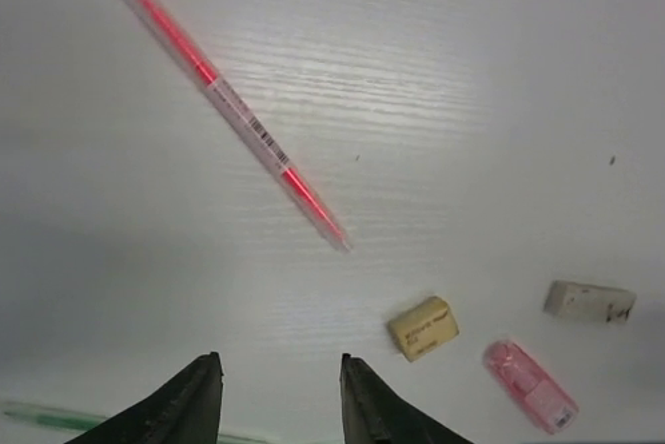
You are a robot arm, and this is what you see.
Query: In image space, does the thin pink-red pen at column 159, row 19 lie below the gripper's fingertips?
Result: no
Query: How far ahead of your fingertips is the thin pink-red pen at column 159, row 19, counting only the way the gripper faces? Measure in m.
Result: 0.135
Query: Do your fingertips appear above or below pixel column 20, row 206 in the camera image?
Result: below
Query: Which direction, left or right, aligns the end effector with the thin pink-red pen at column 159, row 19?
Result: left
